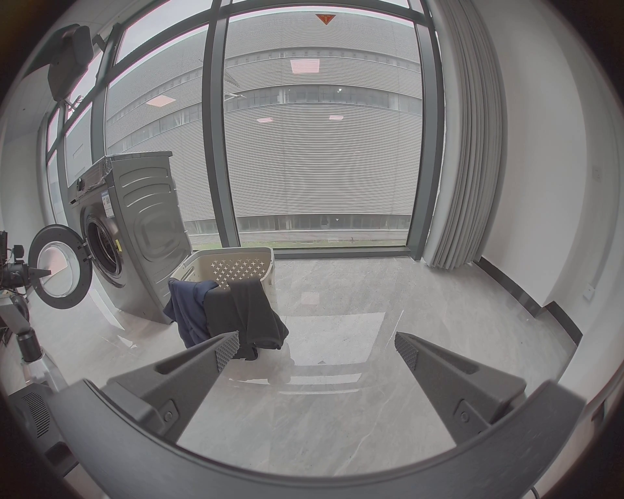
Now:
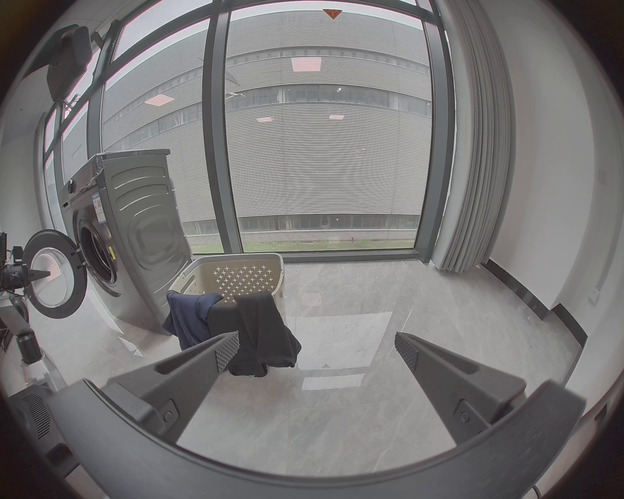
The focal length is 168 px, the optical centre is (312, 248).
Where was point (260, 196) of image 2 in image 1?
[257, 195]
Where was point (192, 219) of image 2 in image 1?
[193, 218]
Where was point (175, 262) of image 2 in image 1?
[176, 257]
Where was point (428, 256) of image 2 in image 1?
[419, 254]
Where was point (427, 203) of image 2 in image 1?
[418, 202]
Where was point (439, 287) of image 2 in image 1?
[429, 283]
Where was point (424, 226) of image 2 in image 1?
[415, 224]
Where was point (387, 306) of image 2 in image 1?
[376, 299]
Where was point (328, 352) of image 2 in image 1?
[316, 340]
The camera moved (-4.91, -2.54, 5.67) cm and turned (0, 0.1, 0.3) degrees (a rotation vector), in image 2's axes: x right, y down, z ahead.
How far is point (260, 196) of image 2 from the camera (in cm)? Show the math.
Same point in image 1: (257, 195)
Lens distortion: small
Without the rotation = (257, 195) rotated by (0, -0.1, -0.3) degrees = (256, 195)
Disparity in x = 256 - 260 = -4 px, too small to triangulate
Depth by eye ≈ 111.8 cm
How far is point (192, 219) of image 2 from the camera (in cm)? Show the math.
Same point in image 1: (193, 218)
Lens distortion: too large to triangulate
Depth by eye ≈ 115.0 cm
